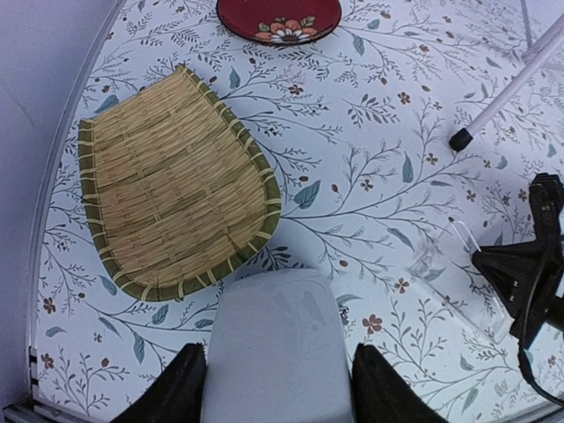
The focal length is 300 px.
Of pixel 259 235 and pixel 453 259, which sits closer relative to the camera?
pixel 259 235

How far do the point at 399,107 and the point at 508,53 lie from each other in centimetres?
28.8

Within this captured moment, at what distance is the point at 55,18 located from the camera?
27.2 centimetres

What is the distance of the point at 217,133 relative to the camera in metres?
0.27

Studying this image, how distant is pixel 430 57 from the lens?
335 mm

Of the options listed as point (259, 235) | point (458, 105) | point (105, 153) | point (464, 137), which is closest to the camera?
point (259, 235)

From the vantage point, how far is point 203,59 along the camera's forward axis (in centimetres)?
31.6

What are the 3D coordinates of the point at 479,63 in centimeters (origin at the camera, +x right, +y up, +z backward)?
(29.6, 21.3, -34.1)

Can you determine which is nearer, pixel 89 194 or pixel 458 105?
pixel 89 194

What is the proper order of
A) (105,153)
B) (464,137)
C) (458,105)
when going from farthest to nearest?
(458,105), (464,137), (105,153)

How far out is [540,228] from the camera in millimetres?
167

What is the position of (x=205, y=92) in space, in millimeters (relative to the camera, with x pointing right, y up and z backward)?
(-71, 111, -268)

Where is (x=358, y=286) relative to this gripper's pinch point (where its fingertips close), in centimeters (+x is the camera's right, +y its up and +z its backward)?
(7.2, -2.1, -17.0)

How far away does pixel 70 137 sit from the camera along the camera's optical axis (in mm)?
287

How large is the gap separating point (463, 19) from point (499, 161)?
26.2 cm

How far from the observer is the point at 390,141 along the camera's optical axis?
0.984 feet

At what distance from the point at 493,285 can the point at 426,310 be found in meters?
0.07

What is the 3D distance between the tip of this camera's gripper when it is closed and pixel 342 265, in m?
0.18

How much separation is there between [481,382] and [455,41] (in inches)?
17.86

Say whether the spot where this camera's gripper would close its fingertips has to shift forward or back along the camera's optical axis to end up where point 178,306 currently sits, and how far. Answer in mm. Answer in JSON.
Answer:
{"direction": "forward", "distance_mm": 159}

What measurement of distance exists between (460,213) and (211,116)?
0.27 meters

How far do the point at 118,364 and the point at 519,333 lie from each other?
0.37 m

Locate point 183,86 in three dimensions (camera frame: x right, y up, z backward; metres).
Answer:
(-0.096, 0.121, -0.274)

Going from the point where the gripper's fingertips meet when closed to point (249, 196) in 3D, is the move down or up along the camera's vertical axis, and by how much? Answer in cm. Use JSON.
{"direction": "up", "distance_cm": 6.1}

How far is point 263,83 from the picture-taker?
1.017ft

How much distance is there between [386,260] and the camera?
0.27 meters
